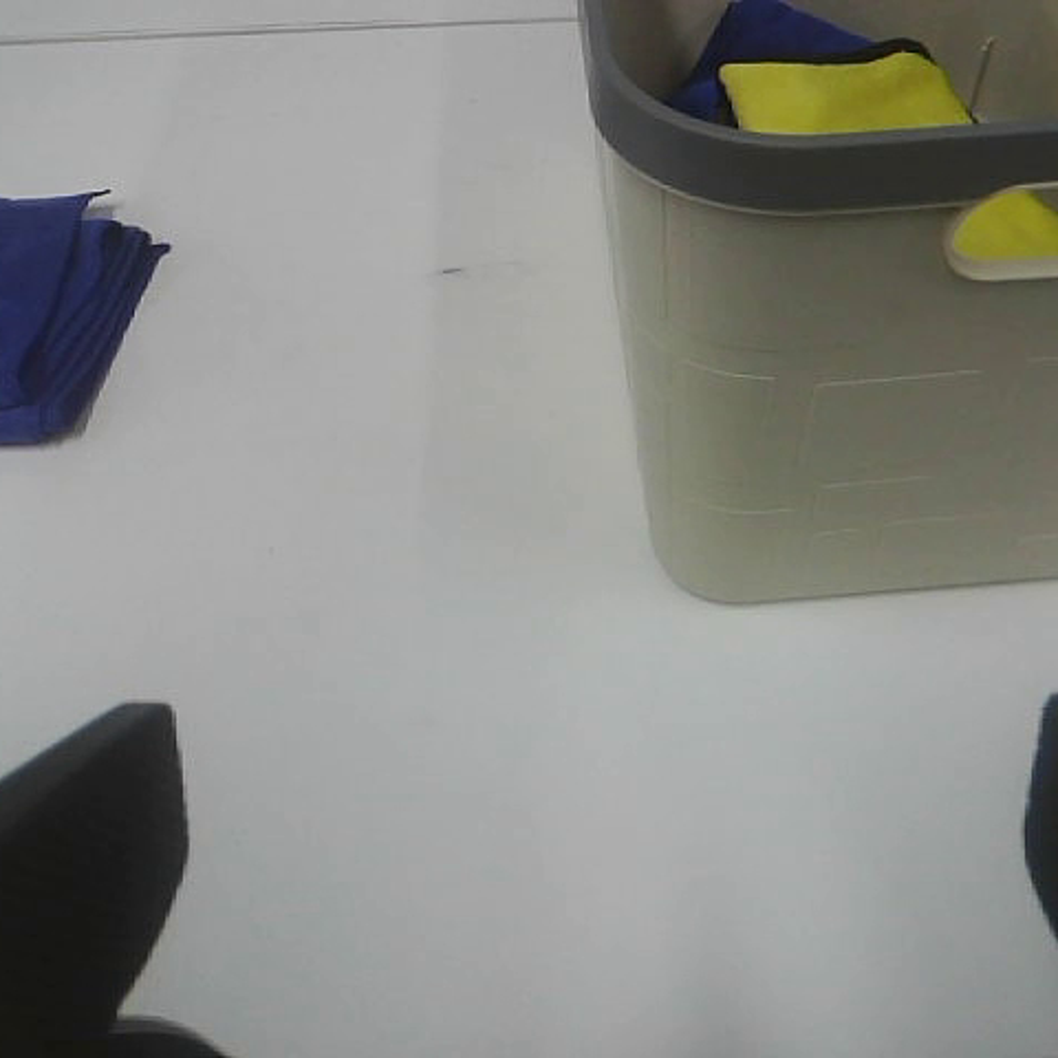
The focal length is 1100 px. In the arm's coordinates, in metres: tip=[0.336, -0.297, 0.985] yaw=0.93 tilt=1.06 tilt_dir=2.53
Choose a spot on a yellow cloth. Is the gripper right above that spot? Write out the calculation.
Yellow cloth: pixel (856, 91)
Spot straight below the gripper: below the picture
Offset right in the picture ≈ 0.112 m
Offset up in the picture ≈ 0.399 m
Picture right, in the arm's axes = (cos(yaw), sin(yaw)) = (cos(0.93), sin(0.93)) = (0.598, 0.802)
Picture up, in the arm's axes = (-sin(yaw), cos(yaw)) = (-0.802, 0.598)
Move = offset right × picture right + offset up × picture up = 0.112 × (0.598, 0.802) + 0.399 × (-0.802, 0.598) = (-0.253, 0.328) m
New position = tip + move = (0.336, -0.297) + (-0.253, 0.328) = (0.083, 0.031) m
Distance to move = √((-0.253)² + 0.328²) = 0.414 m
Lined up (within 0.02 m)? 0.414 ≥ 0.02, so no
